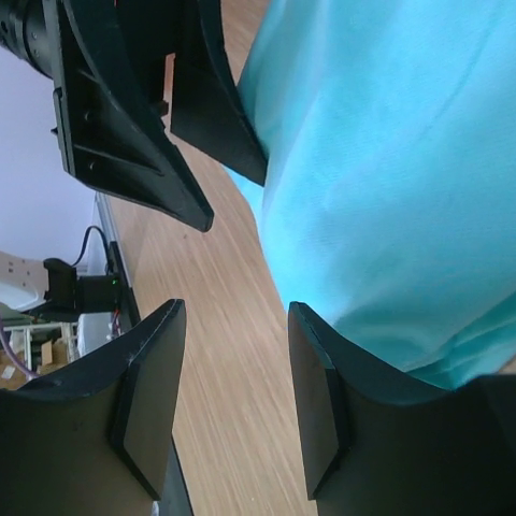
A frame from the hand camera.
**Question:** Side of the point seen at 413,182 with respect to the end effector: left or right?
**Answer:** Should be right.

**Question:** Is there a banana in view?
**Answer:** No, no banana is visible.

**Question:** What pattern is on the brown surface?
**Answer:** Wood grain

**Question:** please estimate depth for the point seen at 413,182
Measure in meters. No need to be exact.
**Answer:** Roughly 0.14m.

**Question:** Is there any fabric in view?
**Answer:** Yes, there is a piece of fabric on the right.

